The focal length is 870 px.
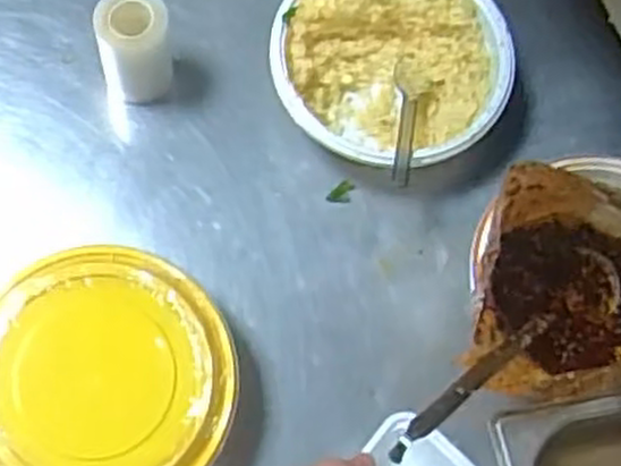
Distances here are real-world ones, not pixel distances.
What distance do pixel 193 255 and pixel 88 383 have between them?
0.457ft

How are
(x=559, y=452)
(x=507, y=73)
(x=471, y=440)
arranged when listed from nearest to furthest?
(x=471, y=440) → (x=559, y=452) → (x=507, y=73)

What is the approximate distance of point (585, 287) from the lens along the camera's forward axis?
60.6 cm

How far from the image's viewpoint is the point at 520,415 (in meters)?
0.518

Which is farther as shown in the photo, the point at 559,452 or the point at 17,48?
the point at 17,48

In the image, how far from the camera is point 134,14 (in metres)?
0.608

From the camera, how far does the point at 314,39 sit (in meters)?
0.654

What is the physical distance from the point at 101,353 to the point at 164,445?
0.068 meters

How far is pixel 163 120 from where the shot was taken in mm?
662

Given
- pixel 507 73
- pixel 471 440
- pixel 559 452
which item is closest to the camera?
pixel 471 440

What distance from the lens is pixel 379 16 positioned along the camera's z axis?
668 millimetres

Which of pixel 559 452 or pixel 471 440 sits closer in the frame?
pixel 471 440

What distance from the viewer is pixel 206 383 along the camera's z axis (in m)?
0.527

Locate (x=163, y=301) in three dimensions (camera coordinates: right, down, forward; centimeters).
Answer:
(-9.2, 4.3, 54.1)

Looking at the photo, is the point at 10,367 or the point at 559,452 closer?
the point at 10,367

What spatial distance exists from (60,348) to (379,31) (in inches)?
13.41

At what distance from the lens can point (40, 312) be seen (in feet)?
1.767

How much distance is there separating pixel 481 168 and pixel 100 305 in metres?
0.313

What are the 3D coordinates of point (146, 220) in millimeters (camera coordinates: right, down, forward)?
(-121, -9, 635)

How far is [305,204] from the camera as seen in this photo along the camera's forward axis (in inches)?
25.52

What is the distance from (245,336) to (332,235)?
99 millimetres

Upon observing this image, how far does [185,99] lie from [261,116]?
6.1cm

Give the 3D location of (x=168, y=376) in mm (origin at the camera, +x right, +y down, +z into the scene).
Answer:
(-86, 87, 524)
